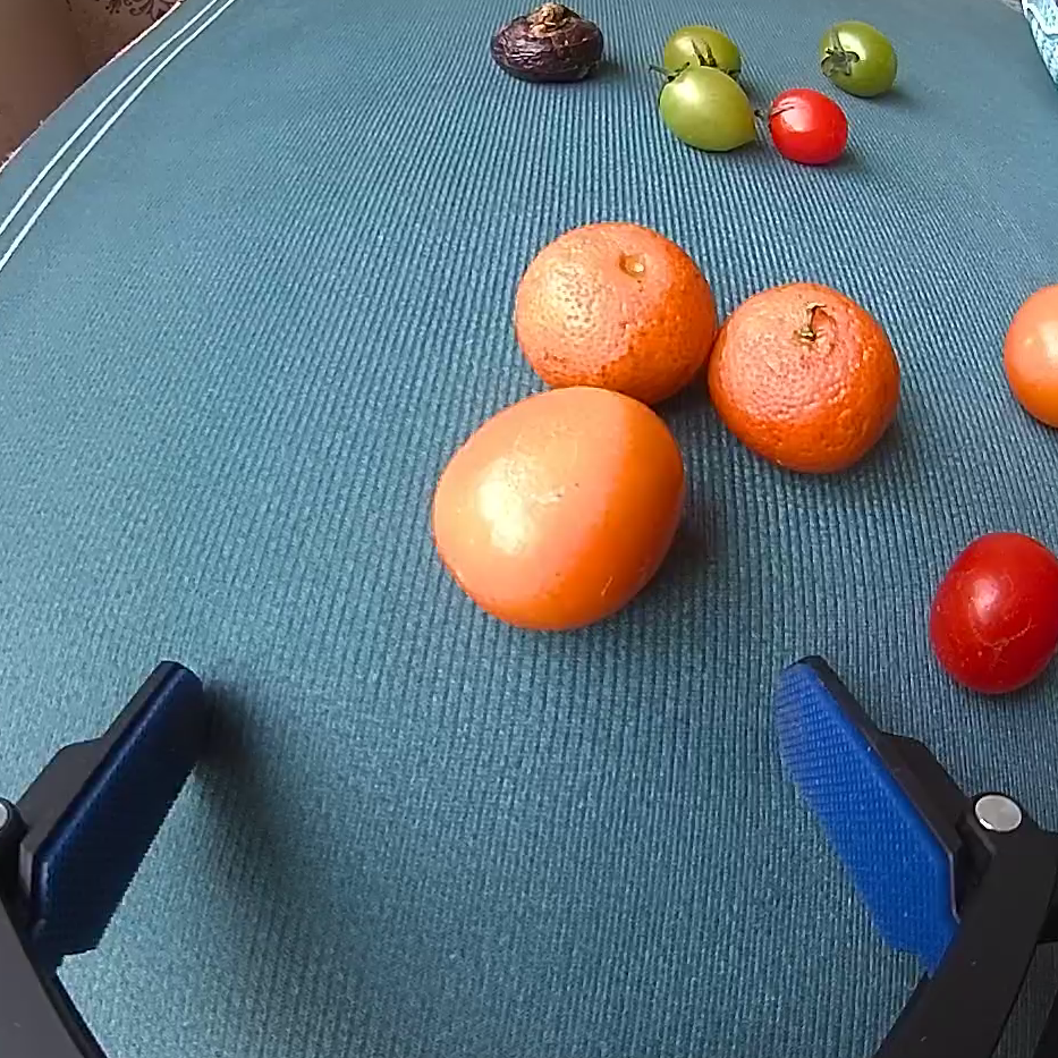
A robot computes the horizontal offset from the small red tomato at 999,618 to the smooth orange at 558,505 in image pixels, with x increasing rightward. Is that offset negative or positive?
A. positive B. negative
B
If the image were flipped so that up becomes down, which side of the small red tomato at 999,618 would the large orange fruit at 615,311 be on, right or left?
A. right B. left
B
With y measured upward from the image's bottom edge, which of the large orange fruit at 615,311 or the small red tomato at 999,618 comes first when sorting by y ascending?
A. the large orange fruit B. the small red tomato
B
